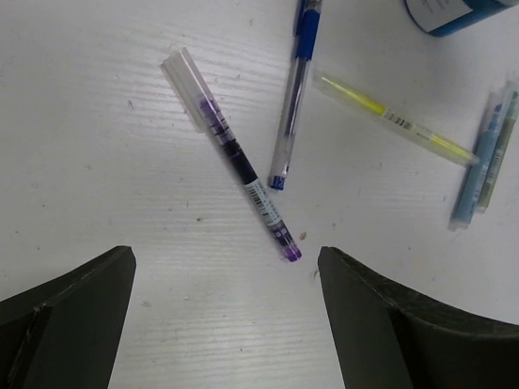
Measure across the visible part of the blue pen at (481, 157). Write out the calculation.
Real size ~ 12.4 cm
Endpoints: (458, 227), (504, 89)
Size in pixels = sqrt((504 - 458)**2 + (227 - 89)**2) = 145 px
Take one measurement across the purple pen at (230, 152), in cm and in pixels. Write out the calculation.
Real size ~ 14.1 cm
Endpoints: (172, 55), (296, 260)
Size in pixels = sqrt((296 - 172)**2 + (260 - 55)**2) = 240 px
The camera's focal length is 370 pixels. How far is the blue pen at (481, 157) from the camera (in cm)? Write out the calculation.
Distance from the camera = focal length * real size / size in pixels = 370 * 12.4 / 145 = 31.6 cm
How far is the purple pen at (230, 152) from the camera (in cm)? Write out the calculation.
Distance from the camera = focal length * real size / size in pixels = 370 * 14.1 / 240 = 21.7 cm
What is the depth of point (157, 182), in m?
0.20
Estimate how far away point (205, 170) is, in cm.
21.3
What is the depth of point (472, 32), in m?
0.29
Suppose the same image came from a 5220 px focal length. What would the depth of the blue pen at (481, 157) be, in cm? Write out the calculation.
Distance from the camera = focal length * real size / size in pixels = 5220 * 12.4 / 145 = 446.4 cm
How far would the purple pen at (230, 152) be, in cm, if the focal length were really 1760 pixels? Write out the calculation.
Distance from the camera = focal length * real size / size in pixels = 1760 * 14.1 / 240 = 103.4 cm
